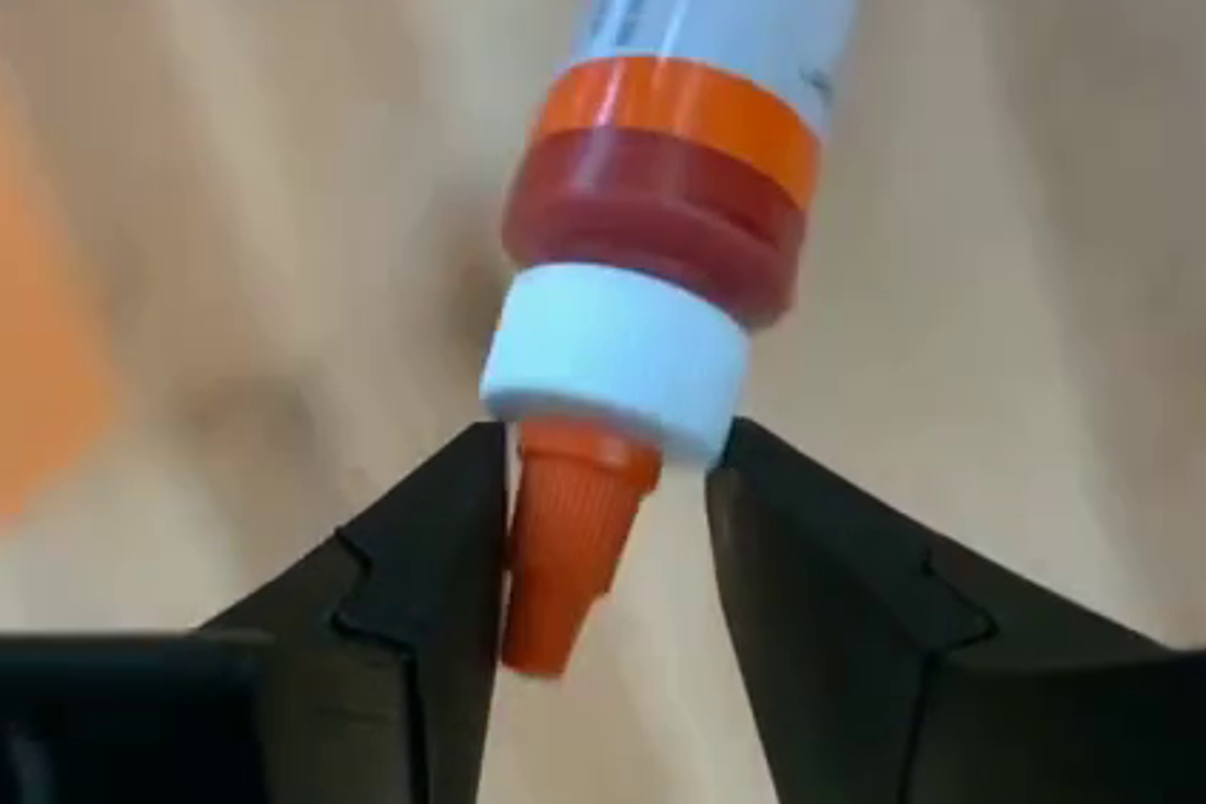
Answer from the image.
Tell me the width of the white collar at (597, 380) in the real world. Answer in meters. Around 0.015 m, I'd say.
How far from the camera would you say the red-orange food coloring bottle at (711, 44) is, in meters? Roughly 0.096 m from the viewpoint.
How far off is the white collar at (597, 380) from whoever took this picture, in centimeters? Maybe 8.9 cm.
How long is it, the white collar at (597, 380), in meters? Approximately 0.025 m.
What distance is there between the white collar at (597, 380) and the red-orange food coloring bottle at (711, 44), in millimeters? It comes to 37 mm.
